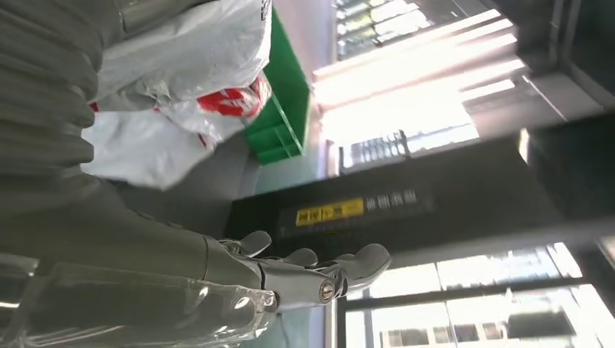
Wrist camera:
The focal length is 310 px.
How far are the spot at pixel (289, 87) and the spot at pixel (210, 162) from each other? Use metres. 0.42 metres
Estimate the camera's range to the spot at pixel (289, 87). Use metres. 0.82 metres
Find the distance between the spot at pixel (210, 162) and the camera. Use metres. 0.48 metres
